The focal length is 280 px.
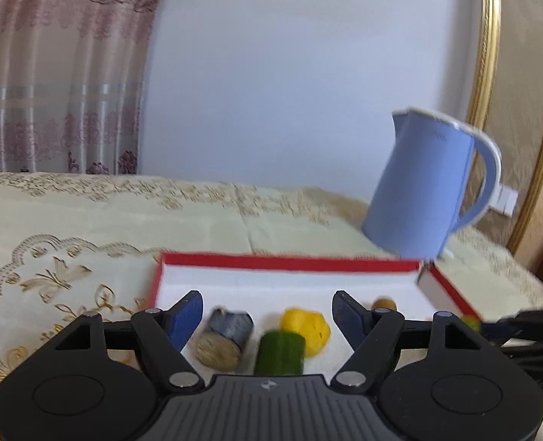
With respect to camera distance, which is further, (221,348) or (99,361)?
(221,348)

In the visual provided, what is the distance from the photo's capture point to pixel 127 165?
115.5 cm

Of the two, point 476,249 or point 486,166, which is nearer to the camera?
point 486,166

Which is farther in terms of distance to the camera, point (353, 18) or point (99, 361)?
point (353, 18)

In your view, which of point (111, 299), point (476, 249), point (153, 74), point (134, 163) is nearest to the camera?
point (111, 299)

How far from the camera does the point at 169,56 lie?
0.97 m

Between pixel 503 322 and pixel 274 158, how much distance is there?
0.96 meters

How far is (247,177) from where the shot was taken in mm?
1106

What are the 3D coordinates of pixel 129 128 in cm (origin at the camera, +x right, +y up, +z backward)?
(-61.9, 40.4, -108.8)

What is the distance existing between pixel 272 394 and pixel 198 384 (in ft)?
0.06

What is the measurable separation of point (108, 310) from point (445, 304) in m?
0.36

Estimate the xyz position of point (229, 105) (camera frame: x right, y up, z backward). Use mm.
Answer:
(-159, 438, -1012)

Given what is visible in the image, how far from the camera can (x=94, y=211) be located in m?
0.34

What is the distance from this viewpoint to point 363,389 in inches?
2.13

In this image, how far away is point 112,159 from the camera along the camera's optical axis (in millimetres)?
1058

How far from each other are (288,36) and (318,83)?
0.686 ft

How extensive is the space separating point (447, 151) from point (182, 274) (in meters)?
0.39

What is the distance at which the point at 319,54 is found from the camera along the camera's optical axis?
865 millimetres

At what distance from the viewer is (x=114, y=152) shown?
1064mm

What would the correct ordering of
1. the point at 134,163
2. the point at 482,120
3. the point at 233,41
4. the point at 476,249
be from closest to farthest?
the point at 476,249 → the point at 482,120 → the point at 233,41 → the point at 134,163

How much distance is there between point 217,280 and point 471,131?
0.42m

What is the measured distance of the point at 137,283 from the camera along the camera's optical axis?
0.25 meters

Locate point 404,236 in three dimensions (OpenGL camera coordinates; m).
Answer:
(0.208, -0.024, -0.409)
